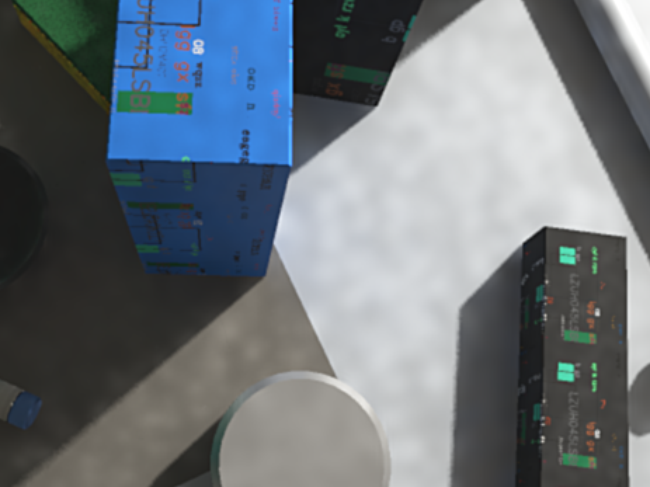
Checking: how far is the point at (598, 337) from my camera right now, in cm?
43.3 centimeters.
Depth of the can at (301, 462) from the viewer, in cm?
39.9 centimeters.
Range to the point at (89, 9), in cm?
45.2 centimeters.
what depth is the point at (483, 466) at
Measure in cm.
44.4 centimeters.
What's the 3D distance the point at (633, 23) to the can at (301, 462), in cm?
31.3 centimeters.
